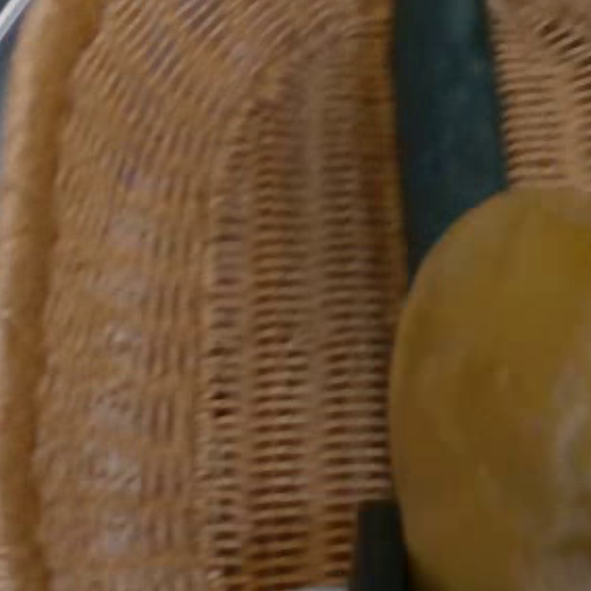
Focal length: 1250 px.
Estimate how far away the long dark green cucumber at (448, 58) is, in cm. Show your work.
Actual span ≈ 3.2 cm
Edges: (393, 64), (494, 54)
Span in pixels = √((494 - 393)² + (64 - 54)²) = 101 px
Distance = focal length × actual span / span in pixels = 1250 × 3.2 / 101 = 39.6 cm
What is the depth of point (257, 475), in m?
0.391
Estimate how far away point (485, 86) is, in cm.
38.7
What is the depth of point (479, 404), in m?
0.155
